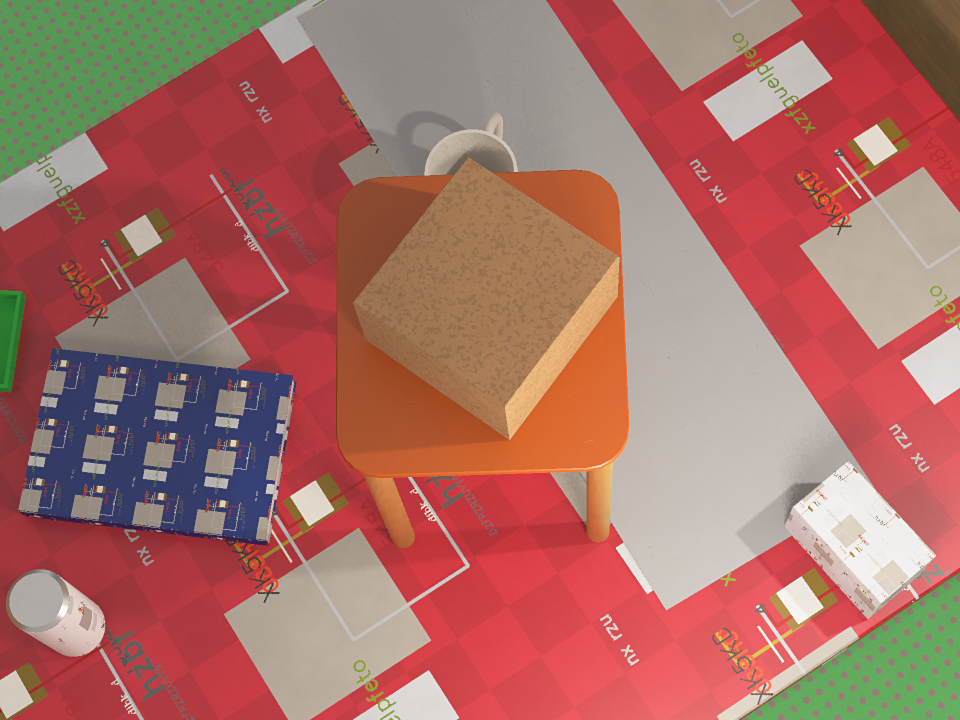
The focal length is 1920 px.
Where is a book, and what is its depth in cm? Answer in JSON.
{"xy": [159, 446], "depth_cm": 173.8}
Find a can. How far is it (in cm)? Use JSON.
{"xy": [55, 613], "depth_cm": 158.2}
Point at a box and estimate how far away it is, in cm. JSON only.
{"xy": [488, 297], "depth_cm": 136.1}
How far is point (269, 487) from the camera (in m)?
1.721
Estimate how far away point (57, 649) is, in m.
1.666
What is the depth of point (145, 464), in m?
1.734
